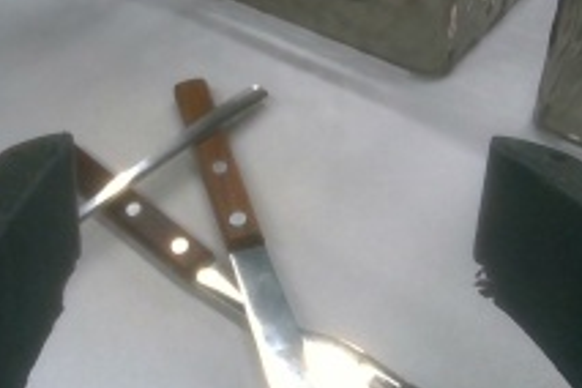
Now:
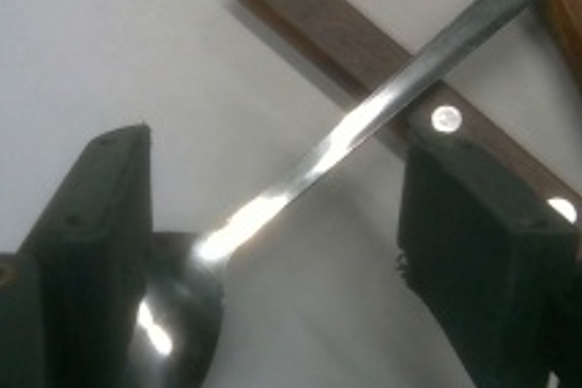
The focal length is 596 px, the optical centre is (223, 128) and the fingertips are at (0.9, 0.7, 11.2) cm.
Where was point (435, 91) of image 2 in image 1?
[131, 198]
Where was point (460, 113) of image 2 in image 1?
[140, 206]
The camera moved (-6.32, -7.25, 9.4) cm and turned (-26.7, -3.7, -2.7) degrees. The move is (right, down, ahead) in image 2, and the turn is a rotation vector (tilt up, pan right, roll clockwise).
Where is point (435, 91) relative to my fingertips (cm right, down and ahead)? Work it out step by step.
Same point in image 1: (131, 198)
Lens distortion: small
With the camera's turn undone = (131, 198) rotated by (26.7, 3.7, 2.7) degrees = (170, -92)
Shift in x = 170 - 435 = -265 px
Pixels from centre = 170 - 223 = -53 px
Depth = (focal length · move right - pixels from centre · move ahead) / shift = (596 · (-6.32) - (-53) · 9.4) / (-265) = (-3766.72 - (-498.2)) / (-265) = -3268.52 / (-265) = 12.3 cm
Right of the camera = (x - centre x) · depth / focal length = (435 - 223) · 12.3 / 596 = 4.4 cm
Down from the camera = (y - centre y) · depth / focal length = (91 - 128) · 12.3 / 596 = -0.8 cm
From the fingertips = (right, down, depth) - fingertips = (4.4, -0.8, 12.3) - (0.9, 0.7, 11.2) = (3.5, -1.5, 1.1) cm
Between the fingers? maybe
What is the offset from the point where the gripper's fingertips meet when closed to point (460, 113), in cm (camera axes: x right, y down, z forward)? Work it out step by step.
Same point in image 1: (140, 206)
Lens distortion: small
With the camera's turn undone = (140, 206) rotated by (26.7, 3.7, 2.7) degrees = (180, -83)
Shift in x = 180 - 460 = -280 px
Pixels from centre = 180 - 223 = -43 px
Depth = (focal length · move right - pixels from centre · move ahead) / shift = (596 · (-6.32) - (-43) · 9.4) / (-280) = (-3766.72 - (-404.2)) / (-280) = -3362.52 / (-280) = 12.0 cm
Right of the camera = (x - centre x) · depth / focal length = (460 - 223) · 12.0 / 596 = 4.8 cm
Down from the camera = (y - centre y) · depth / focal length = (113 - 128) · 12.0 / 596 = -0.3 cm
From the fingertips = (right, down, depth) - fingertips = (4.8, -0.3, 12.0) - (0.9, 0.7, 11.2) = (3.9, -1.0, 0.8) cm
Between the fingers? maybe
